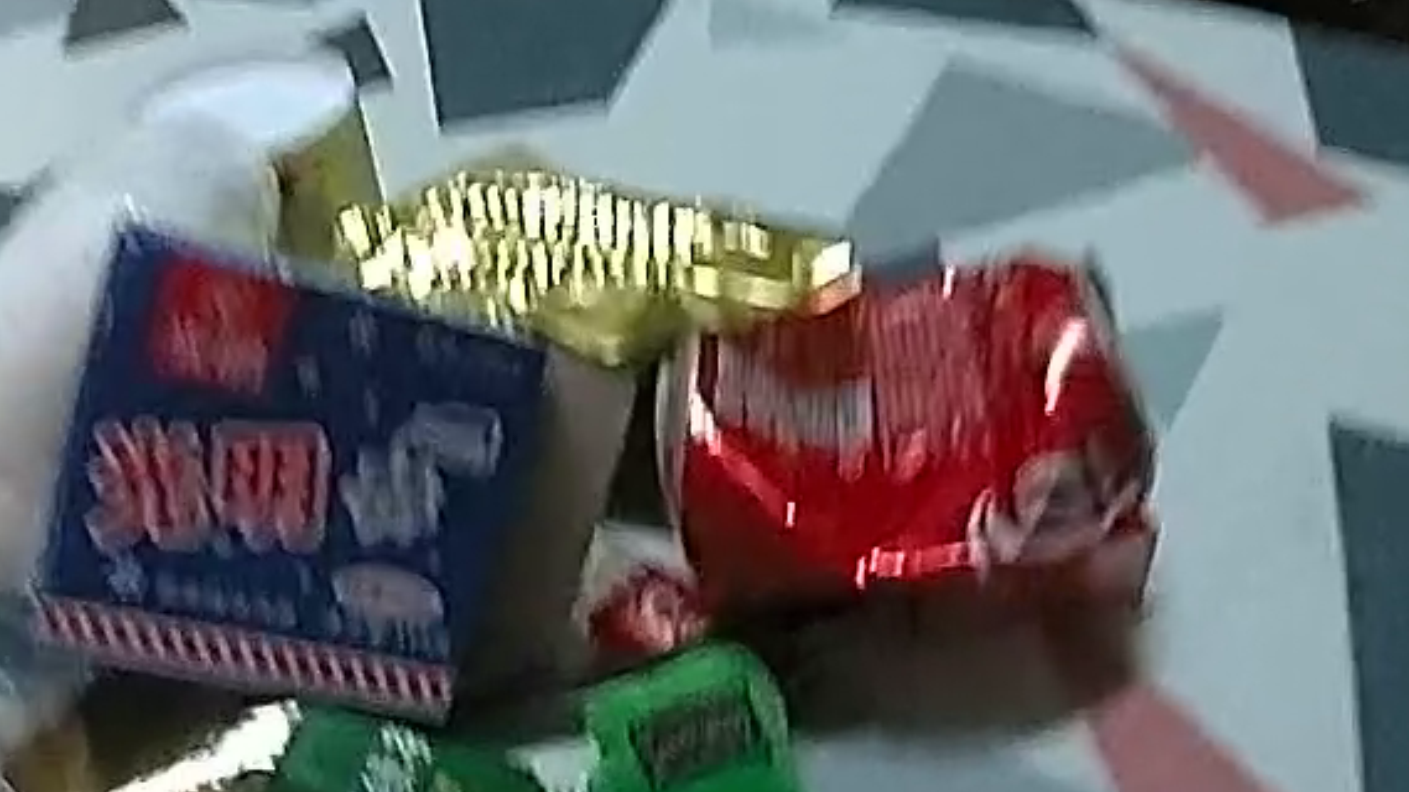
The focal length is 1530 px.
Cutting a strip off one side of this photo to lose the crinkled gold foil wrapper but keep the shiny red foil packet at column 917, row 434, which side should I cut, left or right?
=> Left.
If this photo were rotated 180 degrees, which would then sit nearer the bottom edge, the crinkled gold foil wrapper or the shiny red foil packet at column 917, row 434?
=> The crinkled gold foil wrapper.
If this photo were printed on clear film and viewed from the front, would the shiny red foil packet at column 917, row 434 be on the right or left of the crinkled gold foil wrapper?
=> Right.
